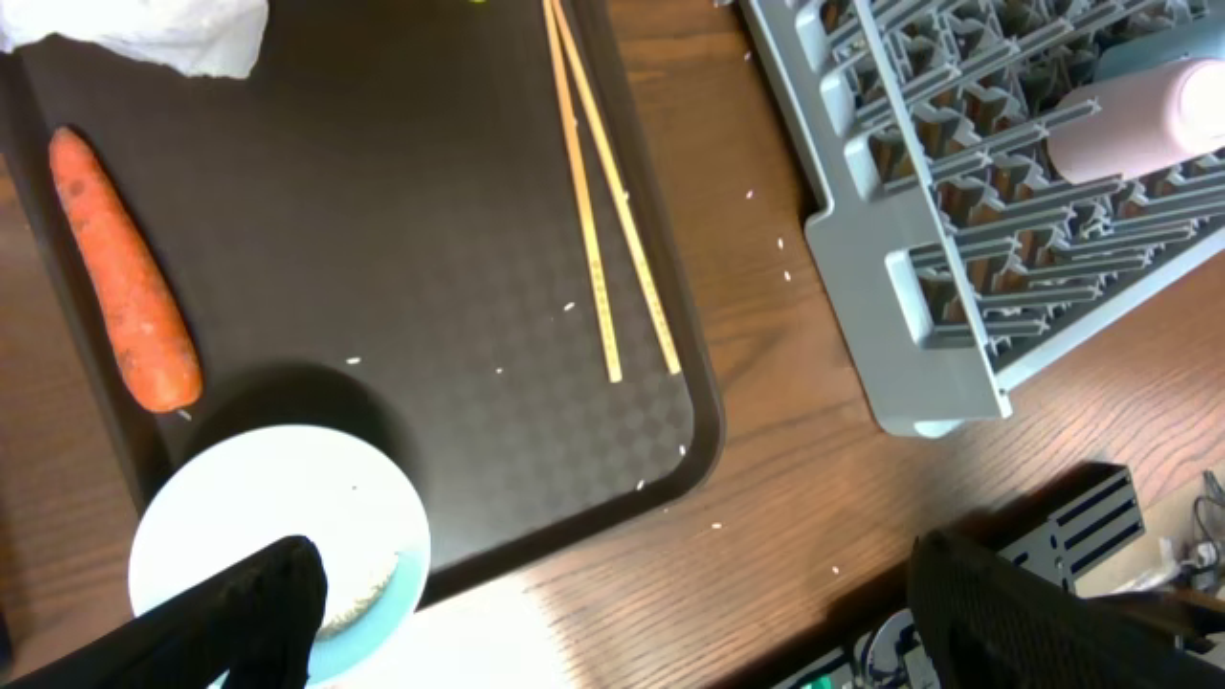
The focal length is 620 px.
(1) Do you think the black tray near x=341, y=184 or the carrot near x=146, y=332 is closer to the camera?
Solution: the carrot
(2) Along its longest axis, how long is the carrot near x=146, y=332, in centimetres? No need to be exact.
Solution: 13 centimetres
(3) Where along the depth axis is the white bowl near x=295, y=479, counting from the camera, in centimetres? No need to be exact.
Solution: 31 centimetres
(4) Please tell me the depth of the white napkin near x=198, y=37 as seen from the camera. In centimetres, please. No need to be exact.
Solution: 30 centimetres
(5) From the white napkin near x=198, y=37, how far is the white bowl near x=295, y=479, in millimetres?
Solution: 220 millimetres
